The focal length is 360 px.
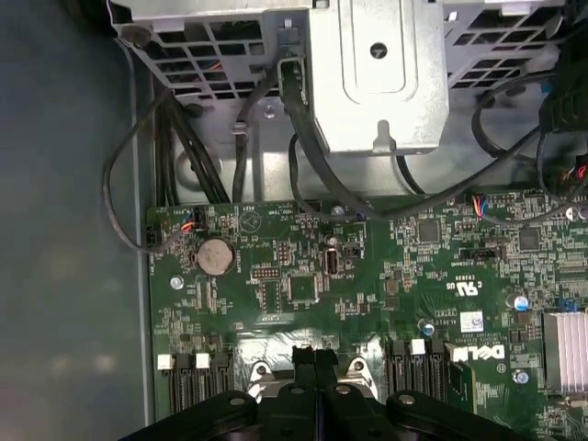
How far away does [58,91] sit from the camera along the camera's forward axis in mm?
143

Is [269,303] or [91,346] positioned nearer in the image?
[91,346]

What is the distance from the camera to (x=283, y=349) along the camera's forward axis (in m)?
0.212

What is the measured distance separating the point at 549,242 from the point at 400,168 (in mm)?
97

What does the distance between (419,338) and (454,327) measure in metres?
0.024

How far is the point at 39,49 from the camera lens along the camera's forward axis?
133 mm

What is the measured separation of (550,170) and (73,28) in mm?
272

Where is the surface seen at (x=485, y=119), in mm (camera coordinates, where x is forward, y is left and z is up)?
(228, -121, 67)

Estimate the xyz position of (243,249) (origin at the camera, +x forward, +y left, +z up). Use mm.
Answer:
(213, 29, -14)

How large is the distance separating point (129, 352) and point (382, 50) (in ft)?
0.615

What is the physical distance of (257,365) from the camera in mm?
211

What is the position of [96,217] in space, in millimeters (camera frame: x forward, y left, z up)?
(166, 91, 4)

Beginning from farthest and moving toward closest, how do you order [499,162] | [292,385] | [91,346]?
[499,162] > [91,346] > [292,385]

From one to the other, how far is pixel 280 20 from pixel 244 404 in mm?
137

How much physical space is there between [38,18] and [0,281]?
9.7 cm

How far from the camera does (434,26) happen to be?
131 mm

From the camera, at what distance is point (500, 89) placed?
0.664ft

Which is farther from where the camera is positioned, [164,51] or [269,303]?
[269,303]

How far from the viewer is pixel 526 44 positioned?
16.8 centimetres

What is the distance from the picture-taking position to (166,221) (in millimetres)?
213

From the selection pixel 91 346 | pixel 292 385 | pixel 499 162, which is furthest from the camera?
pixel 499 162

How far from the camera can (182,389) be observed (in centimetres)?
20.8

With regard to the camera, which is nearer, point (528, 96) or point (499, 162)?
point (499, 162)
